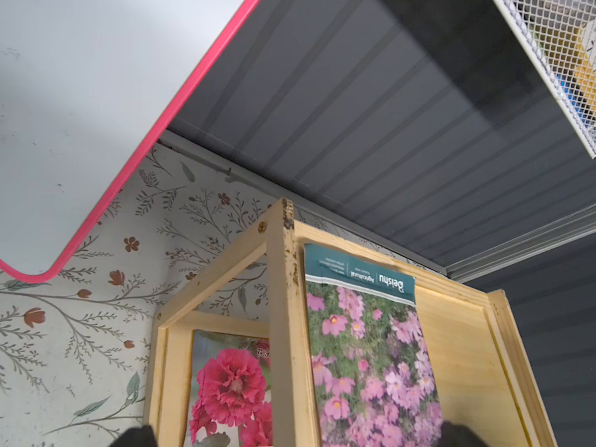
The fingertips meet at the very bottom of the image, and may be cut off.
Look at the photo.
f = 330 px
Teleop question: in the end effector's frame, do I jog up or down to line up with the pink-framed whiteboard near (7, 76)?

up

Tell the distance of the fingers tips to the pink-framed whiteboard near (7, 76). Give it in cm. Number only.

25.4

